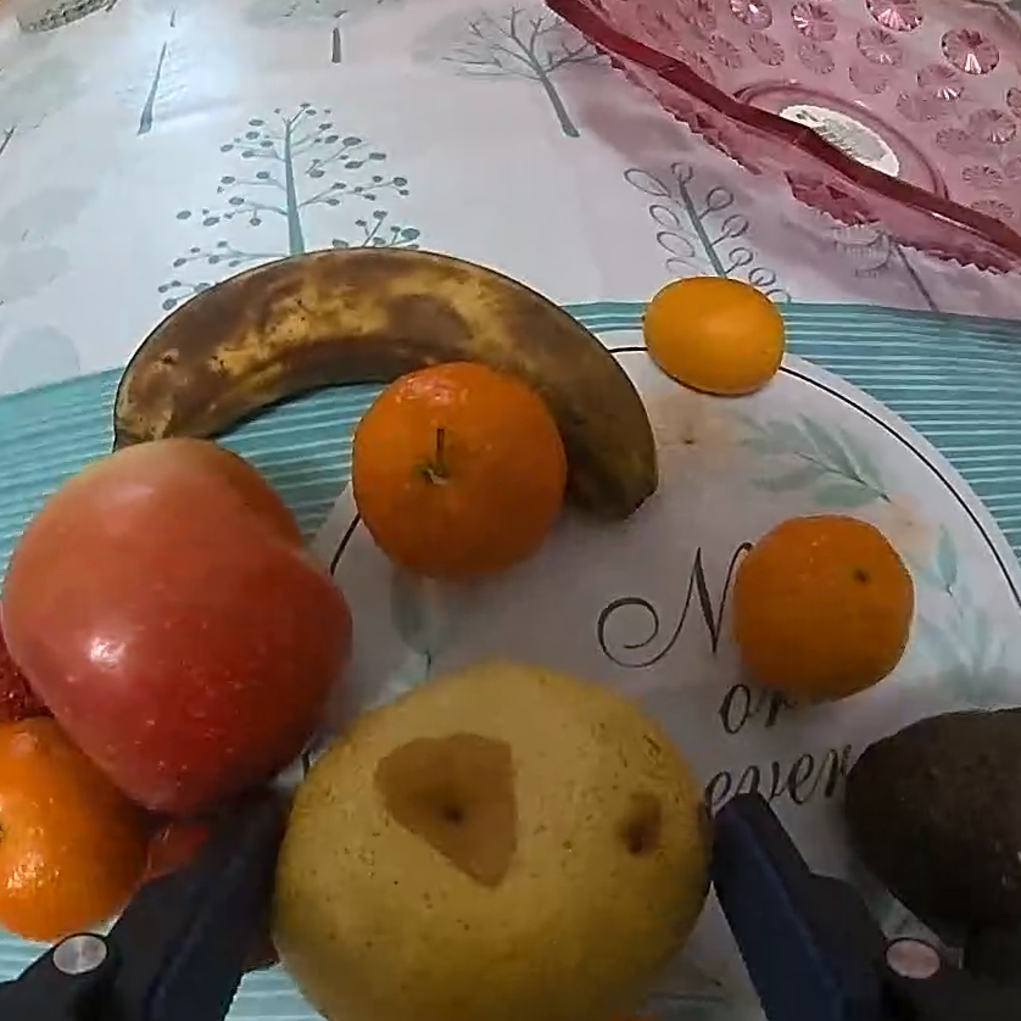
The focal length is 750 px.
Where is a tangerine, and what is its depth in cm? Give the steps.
Position in the image: (461, 451)
Edges: (424, 369), (492, 573)
Size in the image = √((492 − 424)² + (573 − 369)²) = 215 px
True size ≈ 4.3 cm
Distance = focal length × true size ÷ size in the image = 750 × 4.3 ÷ 215 = 15.0 cm
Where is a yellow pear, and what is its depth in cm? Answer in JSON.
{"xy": [494, 853], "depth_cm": 9.5}
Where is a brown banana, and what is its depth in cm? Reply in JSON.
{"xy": [318, 319], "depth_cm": 16.5}
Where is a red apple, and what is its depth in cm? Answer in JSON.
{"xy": [176, 628], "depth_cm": 11.0}
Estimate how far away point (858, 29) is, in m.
0.244
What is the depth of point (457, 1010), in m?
0.090
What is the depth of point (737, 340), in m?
0.169
